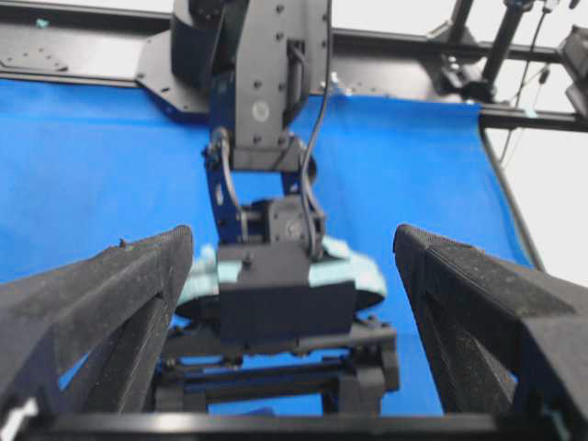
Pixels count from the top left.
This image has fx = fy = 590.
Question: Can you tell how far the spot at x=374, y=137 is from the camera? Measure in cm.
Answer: I'd say 65.2 centimeters.

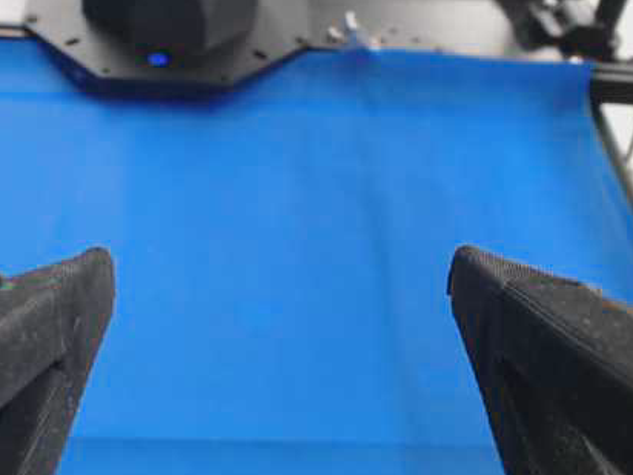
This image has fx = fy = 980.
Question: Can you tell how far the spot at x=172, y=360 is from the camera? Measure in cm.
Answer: I'd say 50.0 centimeters.

